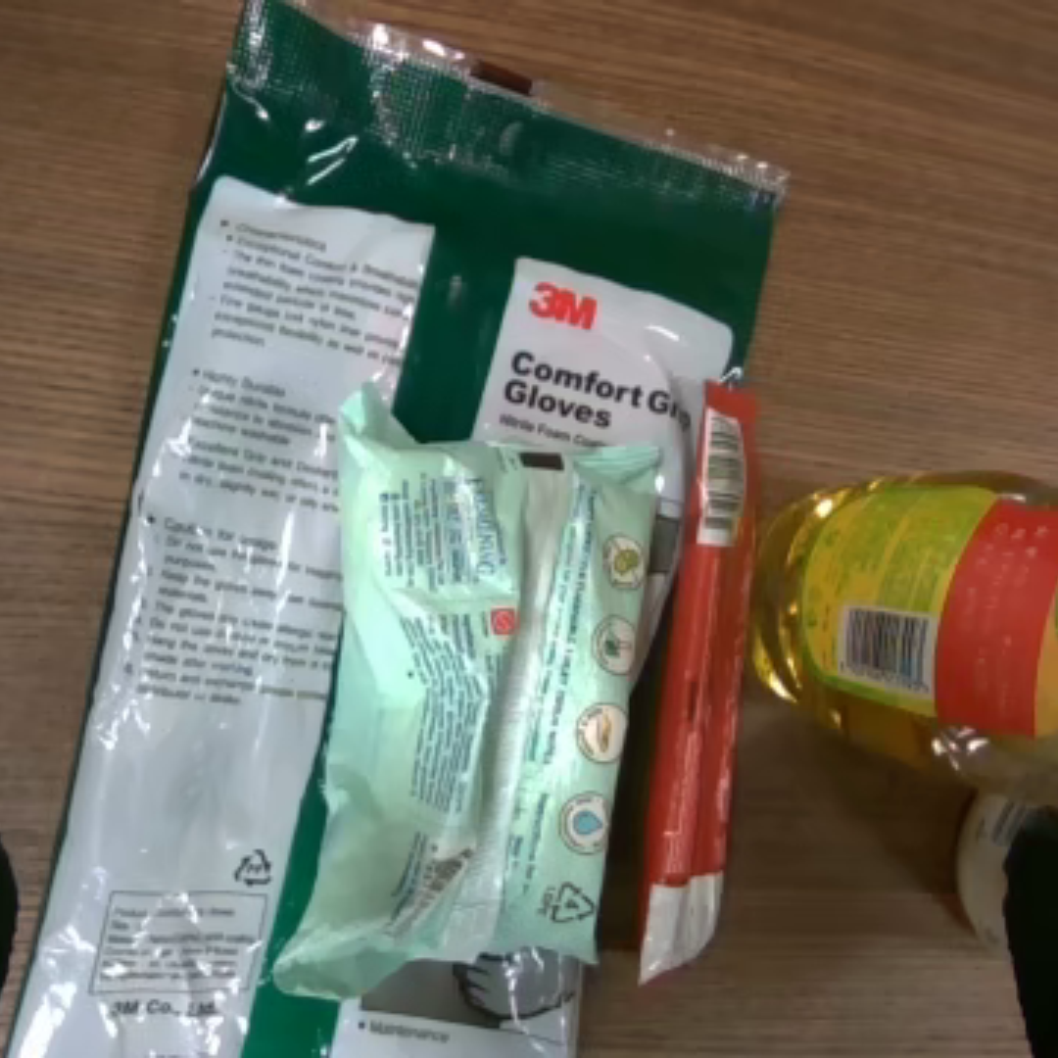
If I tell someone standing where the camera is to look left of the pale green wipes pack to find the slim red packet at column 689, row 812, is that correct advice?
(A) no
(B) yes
A
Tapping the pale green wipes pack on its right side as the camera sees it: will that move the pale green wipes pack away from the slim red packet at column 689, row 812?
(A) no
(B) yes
B
